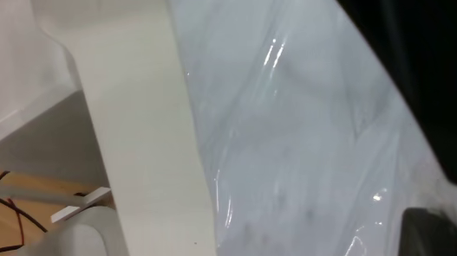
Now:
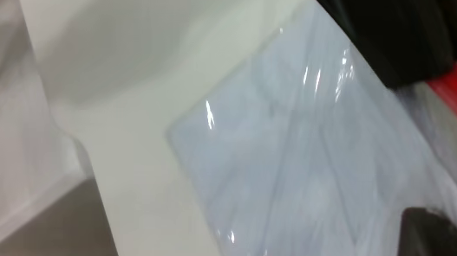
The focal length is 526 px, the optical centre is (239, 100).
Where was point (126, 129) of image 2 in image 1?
[119, 38]
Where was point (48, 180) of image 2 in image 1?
[37, 90]
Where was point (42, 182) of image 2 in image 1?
[30, 92]
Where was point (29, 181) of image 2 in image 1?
[17, 90]
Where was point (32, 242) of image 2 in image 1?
[20, 153]
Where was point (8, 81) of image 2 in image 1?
out of view
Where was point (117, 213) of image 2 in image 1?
[107, 131]
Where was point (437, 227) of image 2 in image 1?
on the gripper
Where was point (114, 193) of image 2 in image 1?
[104, 109]
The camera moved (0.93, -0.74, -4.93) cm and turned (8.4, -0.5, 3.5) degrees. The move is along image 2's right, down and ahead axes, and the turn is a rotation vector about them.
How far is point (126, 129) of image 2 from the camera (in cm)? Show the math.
Same point in image 1: (119, 38)
Lens distortion: small
Without the rotation = (119, 38) rotated by (-8.4, 0.5, -3.5) degrees = (123, 123)
Disparity in y = 123 − 129 = -6 px, too small to triangulate
Estimated depth ≈ 42.8 cm
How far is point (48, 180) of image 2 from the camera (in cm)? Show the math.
Same point in image 1: (37, 90)
Lens distortion: small
Without the rotation = (37, 90) rotated by (-8.4, 0.5, -3.5) degrees = (42, 180)
Disparity in x = 42 − 48 = -6 px, too small to triangulate
Estimated depth ≈ 83.6 cm
